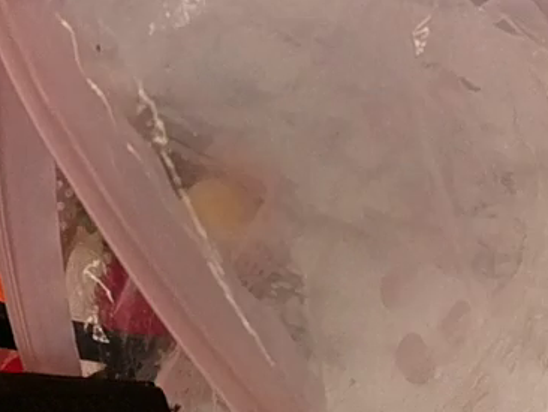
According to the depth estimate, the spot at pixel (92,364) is 14.8 centimetres from the camera.
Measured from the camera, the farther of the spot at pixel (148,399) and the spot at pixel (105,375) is the spot at pixel (105,375).
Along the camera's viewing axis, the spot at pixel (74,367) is 13.5 centimetres out.
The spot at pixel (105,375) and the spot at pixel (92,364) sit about 0.7 centimetres from each other.
